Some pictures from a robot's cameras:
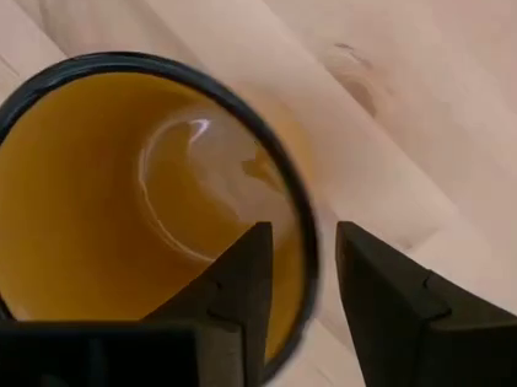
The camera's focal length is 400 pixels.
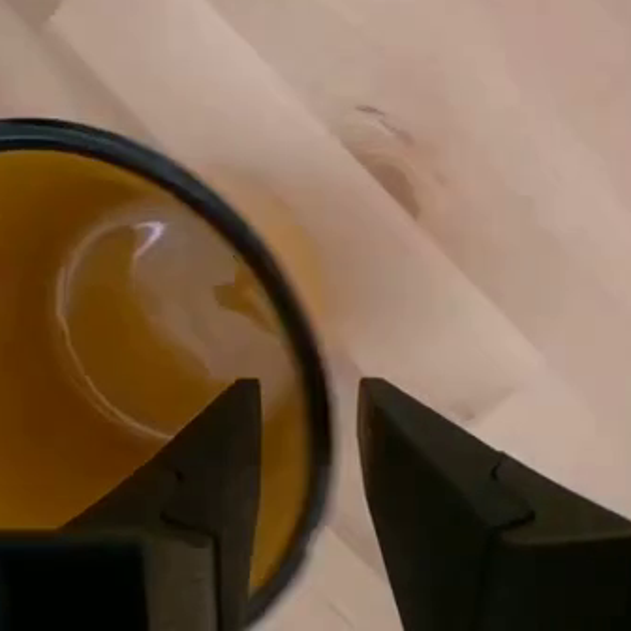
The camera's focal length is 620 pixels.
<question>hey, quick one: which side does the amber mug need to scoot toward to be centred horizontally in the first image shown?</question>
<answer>right</answer>
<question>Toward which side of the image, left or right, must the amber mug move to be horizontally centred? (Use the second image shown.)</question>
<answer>right</answer>
